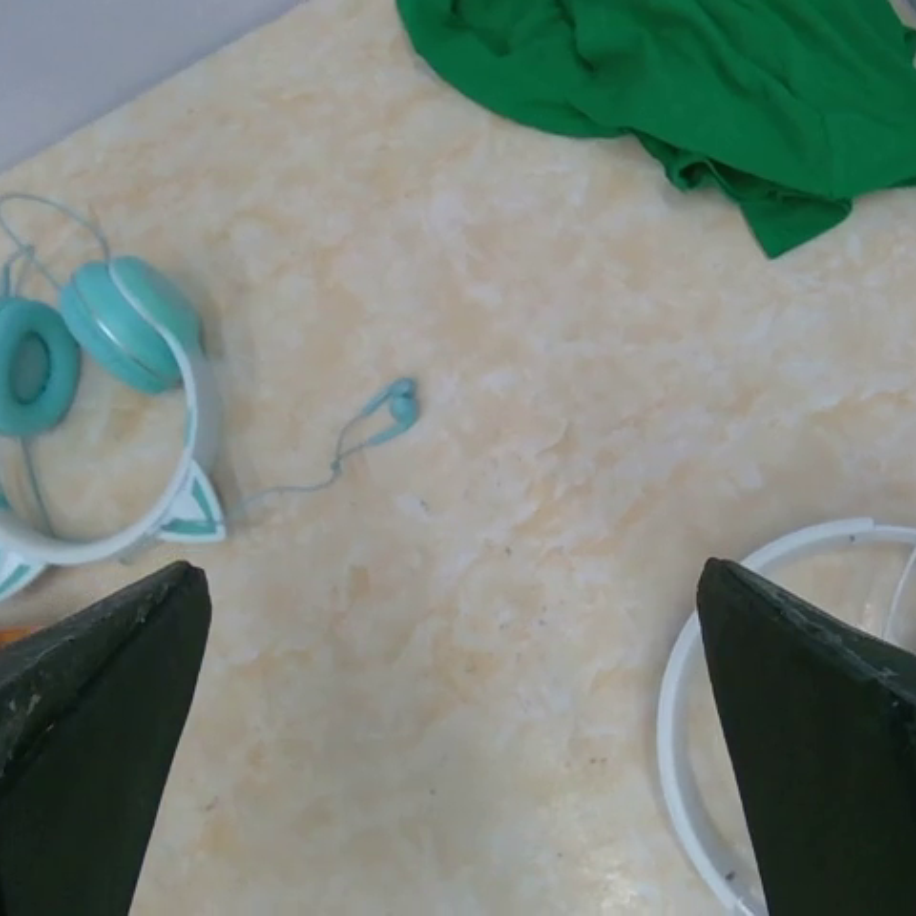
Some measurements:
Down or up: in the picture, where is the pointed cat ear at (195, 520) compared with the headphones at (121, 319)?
down
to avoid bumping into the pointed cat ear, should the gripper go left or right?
right
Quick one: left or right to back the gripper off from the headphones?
right
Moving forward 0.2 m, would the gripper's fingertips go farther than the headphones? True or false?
false
